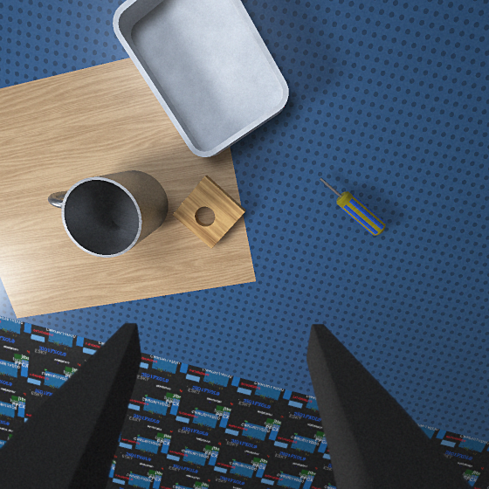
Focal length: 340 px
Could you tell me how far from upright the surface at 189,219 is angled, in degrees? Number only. 89
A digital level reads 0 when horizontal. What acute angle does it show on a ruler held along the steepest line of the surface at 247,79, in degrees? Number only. 0
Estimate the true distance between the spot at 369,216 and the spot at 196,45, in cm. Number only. 30
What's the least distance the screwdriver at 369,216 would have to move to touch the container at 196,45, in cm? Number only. 10
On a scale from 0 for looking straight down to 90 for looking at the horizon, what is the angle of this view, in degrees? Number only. 16
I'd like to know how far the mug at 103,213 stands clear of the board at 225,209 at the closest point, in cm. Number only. 1
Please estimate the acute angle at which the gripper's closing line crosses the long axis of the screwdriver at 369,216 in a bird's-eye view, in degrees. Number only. 37
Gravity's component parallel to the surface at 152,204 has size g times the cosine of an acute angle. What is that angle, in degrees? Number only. 0
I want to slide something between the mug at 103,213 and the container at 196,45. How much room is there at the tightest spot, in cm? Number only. 7
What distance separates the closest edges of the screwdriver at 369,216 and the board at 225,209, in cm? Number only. 10
